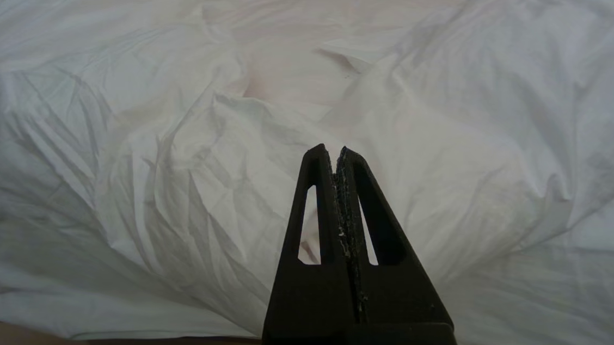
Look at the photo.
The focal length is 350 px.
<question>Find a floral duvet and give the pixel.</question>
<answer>Not in frame.</answer>
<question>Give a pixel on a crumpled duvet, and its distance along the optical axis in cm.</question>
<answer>(178, 140), 34 cm</answer>
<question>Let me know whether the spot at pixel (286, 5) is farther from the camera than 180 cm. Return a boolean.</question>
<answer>False</answer>
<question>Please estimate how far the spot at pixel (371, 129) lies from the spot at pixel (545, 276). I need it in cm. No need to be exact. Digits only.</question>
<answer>27</answer>
